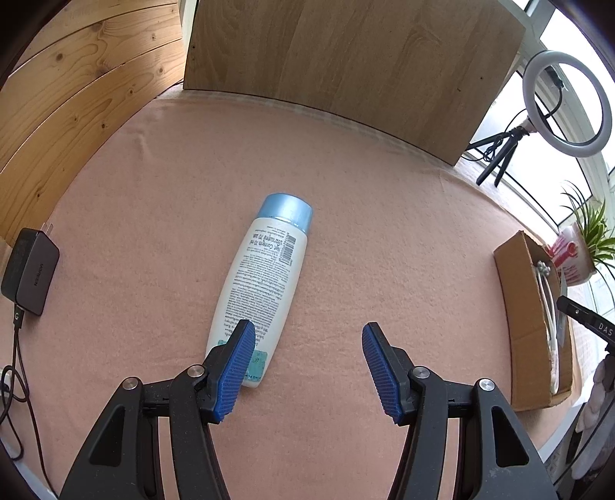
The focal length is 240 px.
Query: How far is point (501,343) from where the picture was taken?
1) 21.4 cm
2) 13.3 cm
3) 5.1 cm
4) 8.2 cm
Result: 1)
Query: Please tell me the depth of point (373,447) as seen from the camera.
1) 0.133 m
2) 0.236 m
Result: 1)
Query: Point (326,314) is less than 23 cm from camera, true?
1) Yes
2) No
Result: 1)
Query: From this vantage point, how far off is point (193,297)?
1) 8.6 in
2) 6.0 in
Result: 2)
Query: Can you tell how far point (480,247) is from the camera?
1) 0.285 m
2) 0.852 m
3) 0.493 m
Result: 1)
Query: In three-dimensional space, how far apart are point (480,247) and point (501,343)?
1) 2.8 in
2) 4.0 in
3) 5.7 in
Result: 3)
